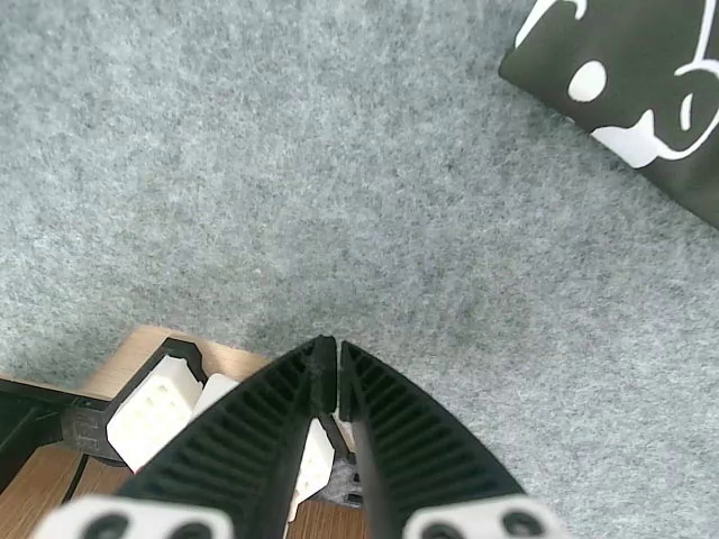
Q: Does the gap between the lens and the spot at x=372, y=58 exceed 80 mm? Reply YES or NO.
A: YES
Q: The spot at x=178, y=194 is how far from the spot at x=697, y=348?
A: 221 mm
Q: what is distance of the spot at x=579, y=465 to the camera
A: 253 mm
